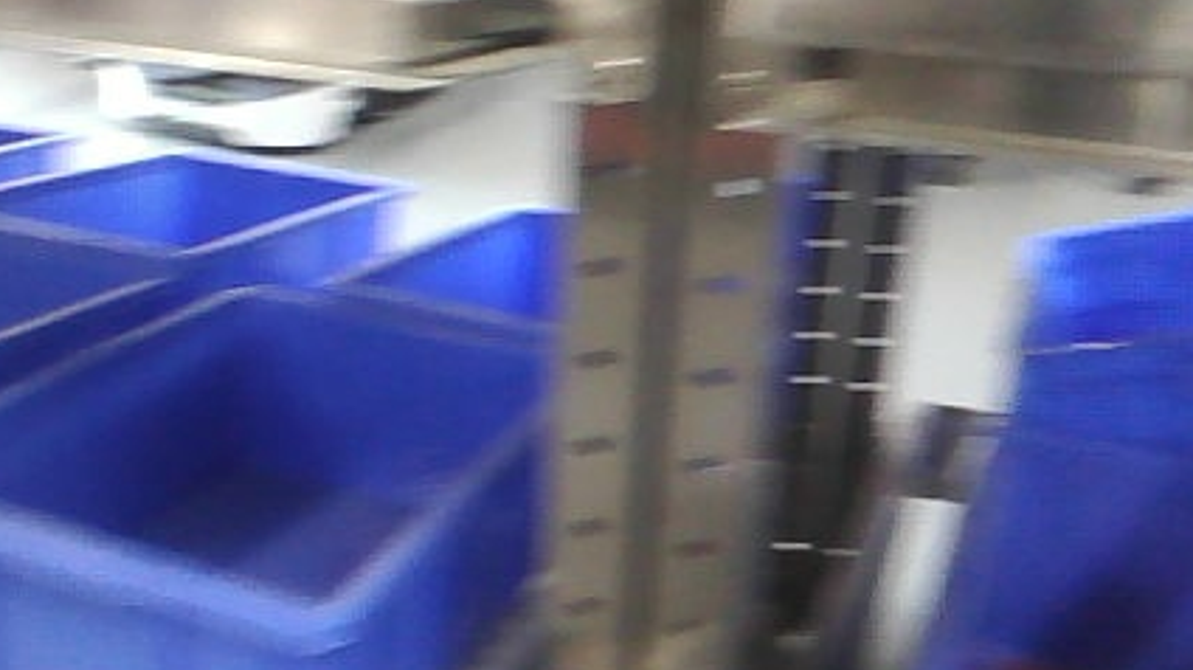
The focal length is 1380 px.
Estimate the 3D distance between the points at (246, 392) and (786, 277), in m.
0.697
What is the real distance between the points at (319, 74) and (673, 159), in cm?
17.5
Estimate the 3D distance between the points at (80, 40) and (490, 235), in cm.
93.4
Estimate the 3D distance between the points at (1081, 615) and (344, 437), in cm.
60.8
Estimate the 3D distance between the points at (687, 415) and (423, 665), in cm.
27.0
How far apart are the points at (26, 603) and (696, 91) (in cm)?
50.4
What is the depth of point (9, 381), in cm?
110.1
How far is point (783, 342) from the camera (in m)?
0.659
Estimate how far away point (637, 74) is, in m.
0.630
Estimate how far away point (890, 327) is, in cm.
132.2
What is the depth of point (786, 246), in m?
0.640
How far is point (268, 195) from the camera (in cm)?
179.3
